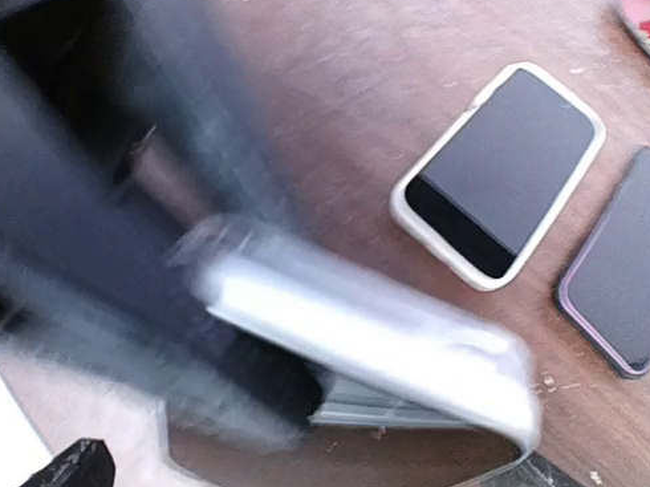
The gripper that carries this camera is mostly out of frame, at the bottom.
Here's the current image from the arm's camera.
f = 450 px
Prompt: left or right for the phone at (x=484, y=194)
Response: right

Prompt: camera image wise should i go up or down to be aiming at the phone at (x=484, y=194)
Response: up

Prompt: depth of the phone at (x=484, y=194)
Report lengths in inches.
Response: 8.8

